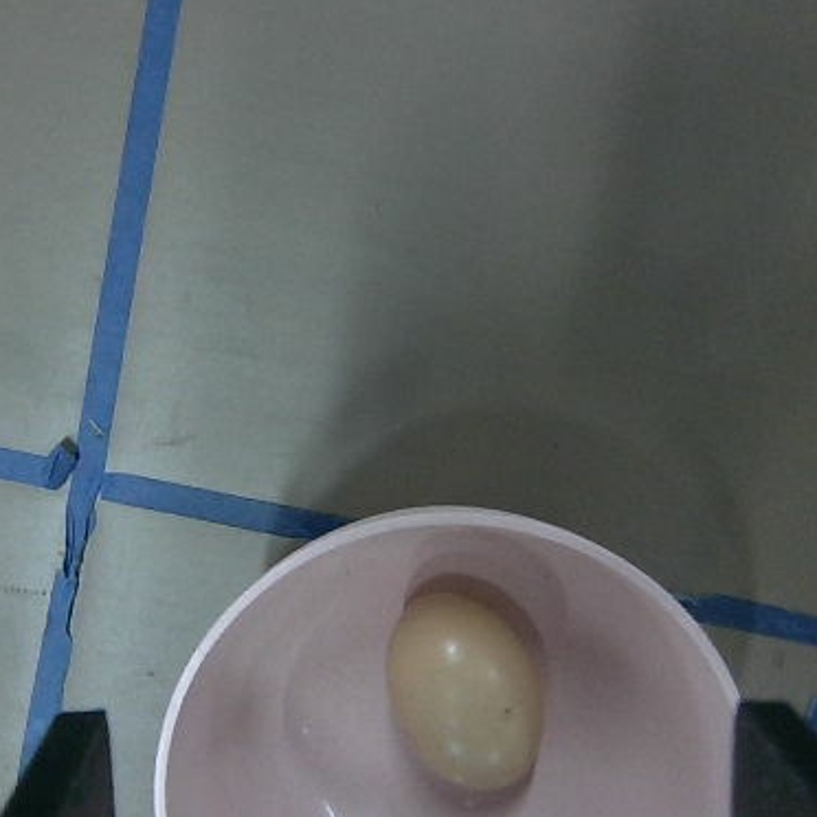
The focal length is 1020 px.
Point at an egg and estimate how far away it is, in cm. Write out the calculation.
Pixel: (462, 690)
Opposite edges: (464, 594), (464, 791)
Apparent size = 791 - 594 = 197 px
Actual size: about 5.5 cm
Depth = focal length * actual size / apparent size = 1020 * 5.5 / 197 = 28.5 cm
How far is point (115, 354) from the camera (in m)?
0.316
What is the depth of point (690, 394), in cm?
31.0
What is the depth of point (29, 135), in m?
0.310
